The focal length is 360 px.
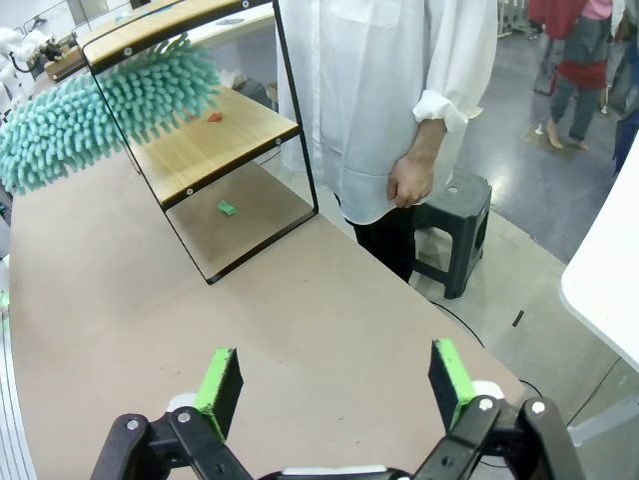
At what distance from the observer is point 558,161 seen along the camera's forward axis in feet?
5.76

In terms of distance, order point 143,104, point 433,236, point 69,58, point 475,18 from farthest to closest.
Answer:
point 69,58 > point 433,236 > point 475,18 > point 143,104

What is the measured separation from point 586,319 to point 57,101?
708 mm

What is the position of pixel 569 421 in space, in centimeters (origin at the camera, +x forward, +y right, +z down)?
(93.0, 86.3, 59.6)

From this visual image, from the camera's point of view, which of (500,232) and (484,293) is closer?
(484,293)

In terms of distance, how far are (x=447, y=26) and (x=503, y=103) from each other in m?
2.20

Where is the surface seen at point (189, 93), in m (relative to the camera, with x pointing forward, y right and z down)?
(0.351, -0.143, -0.169)

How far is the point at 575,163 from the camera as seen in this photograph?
1.73m

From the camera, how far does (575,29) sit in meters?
1.32

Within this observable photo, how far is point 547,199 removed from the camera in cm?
158.9

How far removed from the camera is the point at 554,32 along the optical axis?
4.369 ft

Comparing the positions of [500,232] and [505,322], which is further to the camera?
[500,232]

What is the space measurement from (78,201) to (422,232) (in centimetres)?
125.3

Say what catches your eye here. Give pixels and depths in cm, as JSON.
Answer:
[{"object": "pale wooden two-tier shelf", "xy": [231, 140], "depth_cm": 45.0}]

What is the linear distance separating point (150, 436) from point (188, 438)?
13mm

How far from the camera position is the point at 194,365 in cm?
42.6

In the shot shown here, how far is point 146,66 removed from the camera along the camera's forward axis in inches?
12.65

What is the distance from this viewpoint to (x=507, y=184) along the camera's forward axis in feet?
5.55
